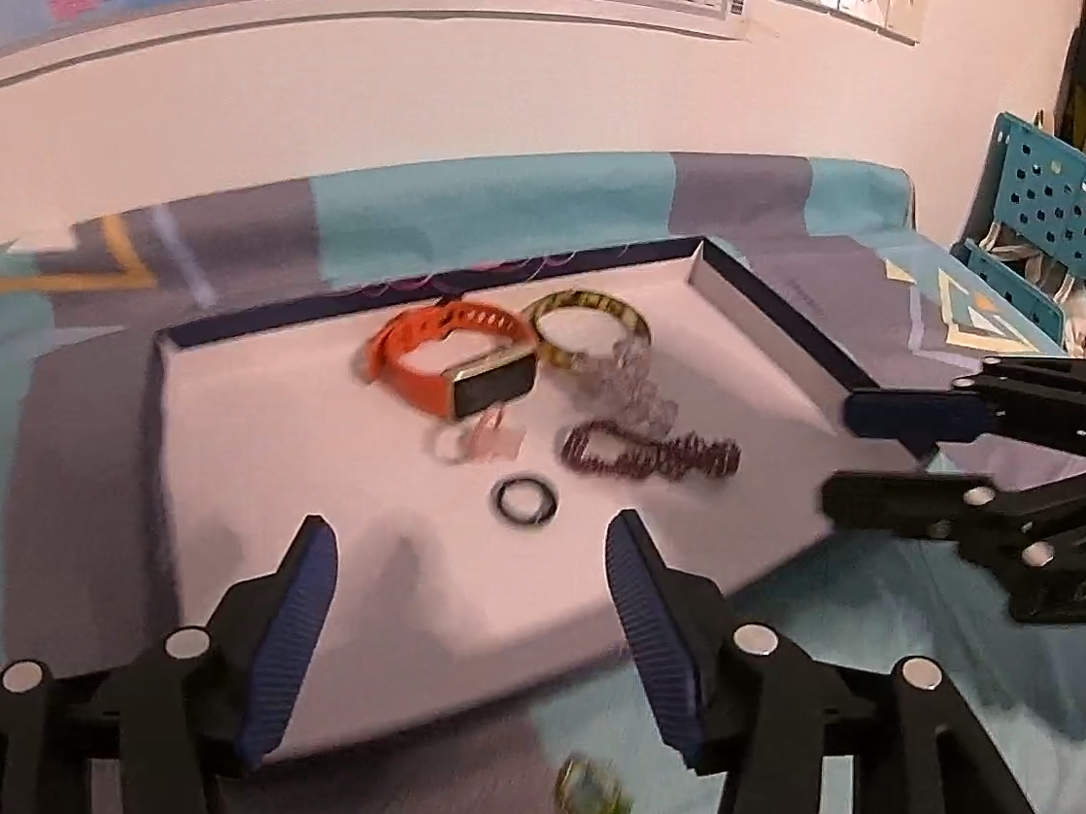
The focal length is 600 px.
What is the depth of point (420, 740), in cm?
14.0
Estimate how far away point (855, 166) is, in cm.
47.9
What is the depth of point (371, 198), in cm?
33.2
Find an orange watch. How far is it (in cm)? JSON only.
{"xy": [466, 389], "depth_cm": 23.4}
